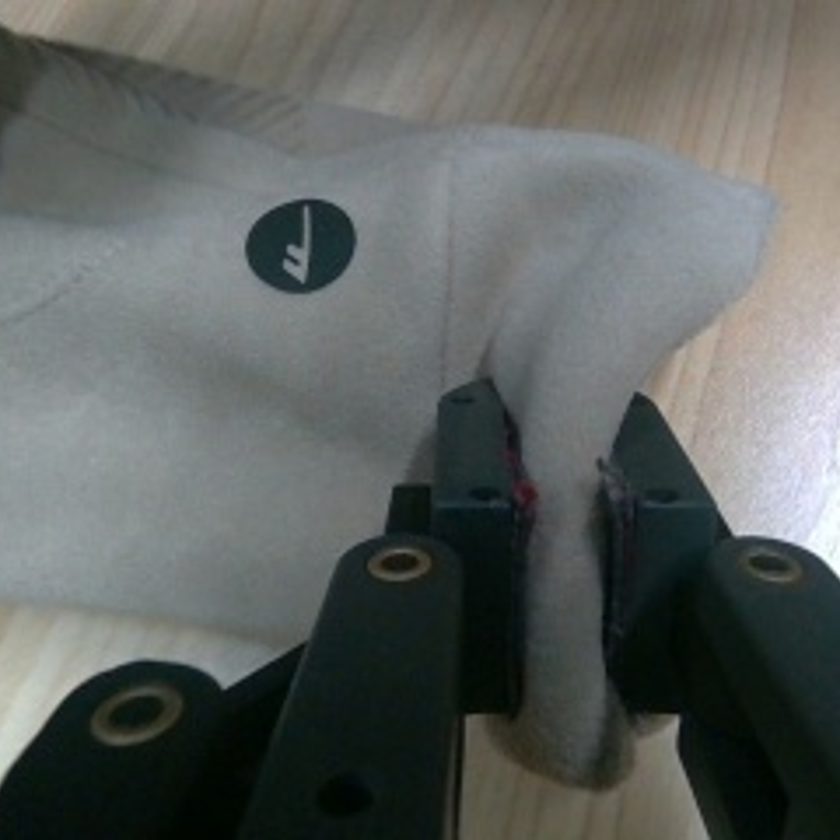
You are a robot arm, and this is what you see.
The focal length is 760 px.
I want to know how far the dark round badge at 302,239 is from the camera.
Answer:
It's about 13.1 cm away.
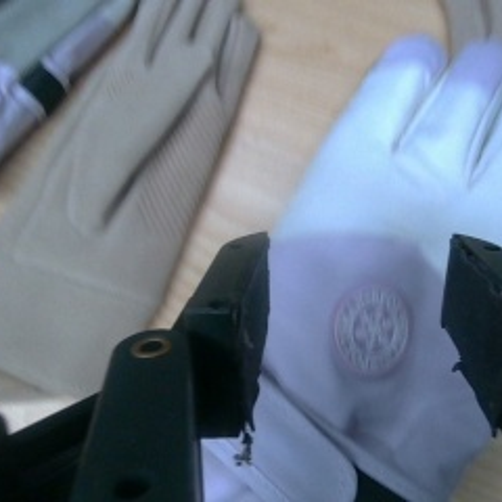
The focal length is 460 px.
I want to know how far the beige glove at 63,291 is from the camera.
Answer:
It's about 20.0 cm away.
